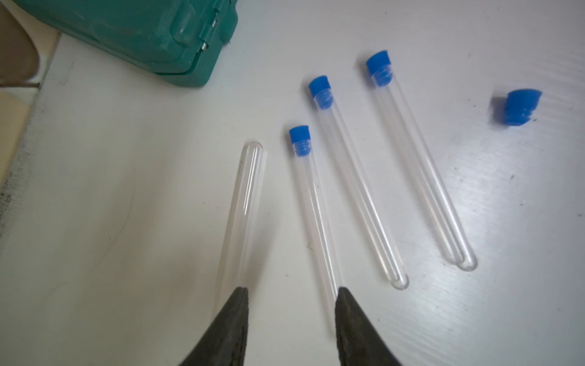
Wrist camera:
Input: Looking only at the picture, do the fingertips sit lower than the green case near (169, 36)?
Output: yes
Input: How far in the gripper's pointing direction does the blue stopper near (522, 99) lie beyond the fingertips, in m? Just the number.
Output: 0.089
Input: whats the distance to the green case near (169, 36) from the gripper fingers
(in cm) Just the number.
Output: 16.8
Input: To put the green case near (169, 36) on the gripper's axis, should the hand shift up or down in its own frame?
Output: up
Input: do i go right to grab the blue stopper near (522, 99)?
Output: yes
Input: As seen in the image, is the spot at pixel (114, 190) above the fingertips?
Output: yes
